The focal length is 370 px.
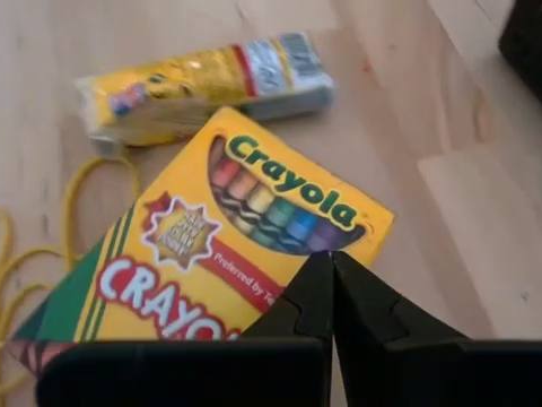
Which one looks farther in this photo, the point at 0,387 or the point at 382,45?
the point at 382,45

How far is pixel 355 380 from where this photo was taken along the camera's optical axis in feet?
0.245

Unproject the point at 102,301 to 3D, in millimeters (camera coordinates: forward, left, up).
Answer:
(104, 46, -27)

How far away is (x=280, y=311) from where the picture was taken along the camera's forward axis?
69 mm

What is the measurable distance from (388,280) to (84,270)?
0.100 m

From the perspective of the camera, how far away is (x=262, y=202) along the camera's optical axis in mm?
113

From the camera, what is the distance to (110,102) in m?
0.134

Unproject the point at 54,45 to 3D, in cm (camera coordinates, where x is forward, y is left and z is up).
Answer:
(17.5, 9.9, 7.2)

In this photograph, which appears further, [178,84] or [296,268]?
[178,84]

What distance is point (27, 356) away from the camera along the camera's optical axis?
0.326 feet

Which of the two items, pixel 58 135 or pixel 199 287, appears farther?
pixel 58 135

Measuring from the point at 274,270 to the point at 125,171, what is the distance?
80 millimetres

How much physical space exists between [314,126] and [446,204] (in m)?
0.063

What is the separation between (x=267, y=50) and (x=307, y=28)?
0.047 metres

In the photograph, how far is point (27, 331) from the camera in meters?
0.102

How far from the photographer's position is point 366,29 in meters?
0.177

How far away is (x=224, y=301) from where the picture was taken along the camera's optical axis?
10.2 cm

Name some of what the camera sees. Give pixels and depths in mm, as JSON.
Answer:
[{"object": "small yellow packet", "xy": [206, 81], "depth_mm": 134}, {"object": "yellow-green crayon box", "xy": [217, 242], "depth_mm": 109}]
